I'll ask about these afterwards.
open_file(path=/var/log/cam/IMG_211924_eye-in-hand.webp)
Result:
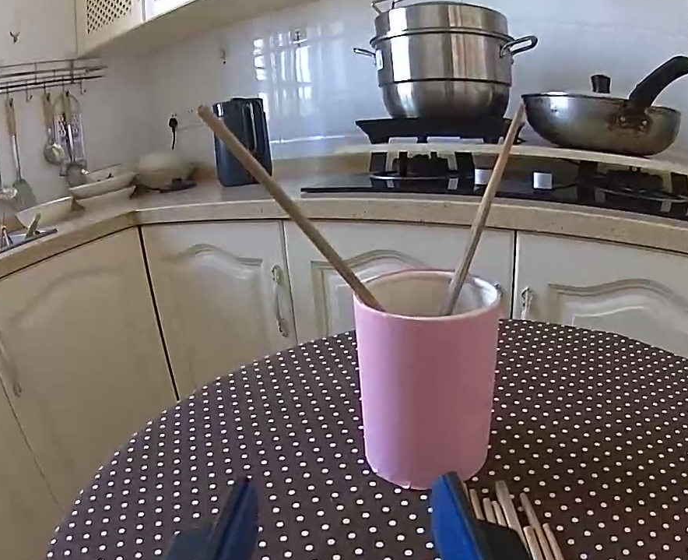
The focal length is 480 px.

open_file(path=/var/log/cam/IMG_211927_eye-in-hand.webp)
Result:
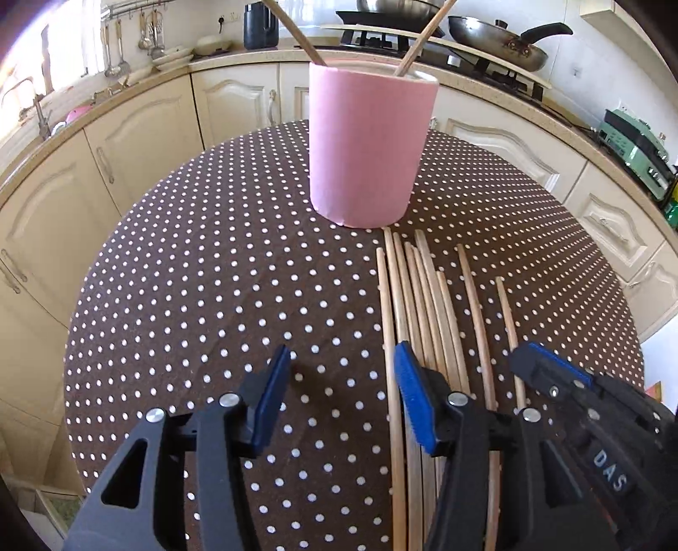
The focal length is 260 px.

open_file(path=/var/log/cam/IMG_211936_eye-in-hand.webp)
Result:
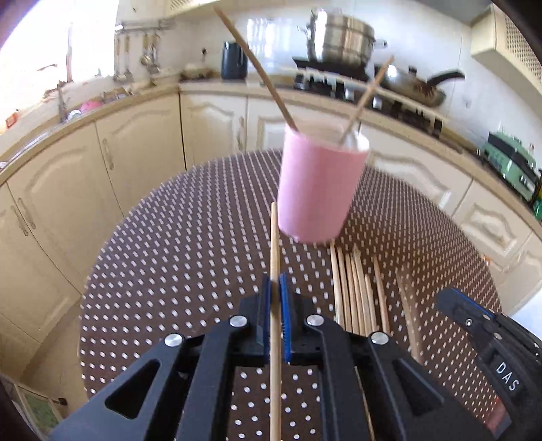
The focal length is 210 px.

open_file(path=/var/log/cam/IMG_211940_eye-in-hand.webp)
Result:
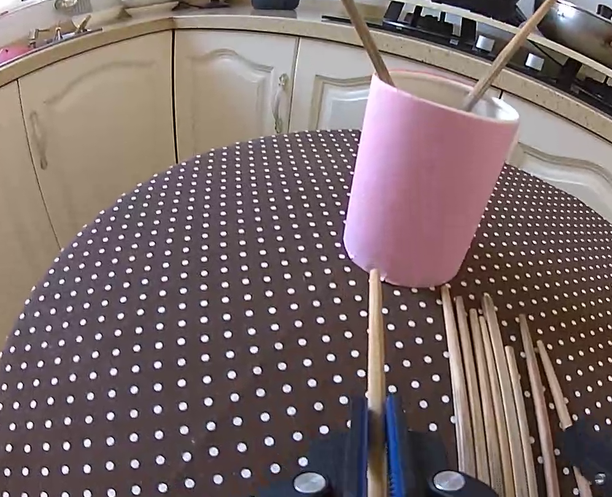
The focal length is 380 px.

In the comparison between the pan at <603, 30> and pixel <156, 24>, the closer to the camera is the pan at <603, 30>.
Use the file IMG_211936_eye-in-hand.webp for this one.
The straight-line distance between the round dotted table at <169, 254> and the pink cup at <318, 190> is 15.7 cm.
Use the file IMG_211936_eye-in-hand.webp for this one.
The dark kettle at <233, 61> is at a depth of 80.1 cm.
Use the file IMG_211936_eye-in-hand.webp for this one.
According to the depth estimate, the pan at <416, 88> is 45.8 cm from the camera.
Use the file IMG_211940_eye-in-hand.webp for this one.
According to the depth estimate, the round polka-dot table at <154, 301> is 19.6 cm from the camera.
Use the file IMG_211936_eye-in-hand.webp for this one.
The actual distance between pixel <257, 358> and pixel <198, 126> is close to 99.5 cm.
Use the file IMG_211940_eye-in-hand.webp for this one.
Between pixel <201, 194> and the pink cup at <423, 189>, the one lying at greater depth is pixel <201, 194>.
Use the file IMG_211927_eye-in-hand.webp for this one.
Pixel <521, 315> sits 15.2 cm from the camera.
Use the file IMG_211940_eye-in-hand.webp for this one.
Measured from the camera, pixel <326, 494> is 6.9 cm away.
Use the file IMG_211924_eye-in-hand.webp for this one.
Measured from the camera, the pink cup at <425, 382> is 24.0 cm away.
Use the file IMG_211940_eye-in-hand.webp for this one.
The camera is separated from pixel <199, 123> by 98.0 cm.
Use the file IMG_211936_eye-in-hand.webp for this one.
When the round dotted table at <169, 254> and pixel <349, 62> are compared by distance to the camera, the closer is the round dotted table at <169, 254>.
